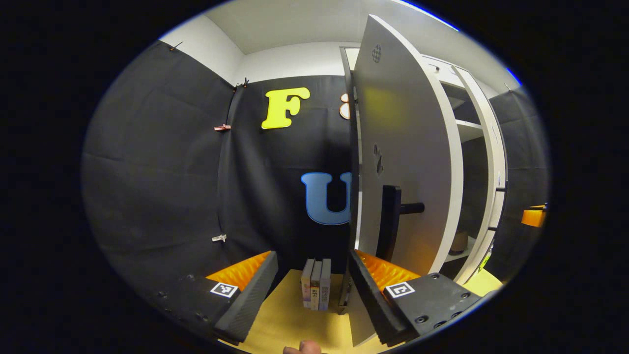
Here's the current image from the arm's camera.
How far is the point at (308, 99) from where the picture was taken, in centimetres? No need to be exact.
Maybe 85 centimetres.
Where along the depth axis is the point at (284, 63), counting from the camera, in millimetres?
It's roughly 869 millimetres from the lens.
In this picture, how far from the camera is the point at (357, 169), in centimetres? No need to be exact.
Close to 35 centimetres.
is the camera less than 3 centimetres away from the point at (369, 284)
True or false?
False
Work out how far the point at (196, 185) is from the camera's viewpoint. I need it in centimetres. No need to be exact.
It's about 62 centimetres away.
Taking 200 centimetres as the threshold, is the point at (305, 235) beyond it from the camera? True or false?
False
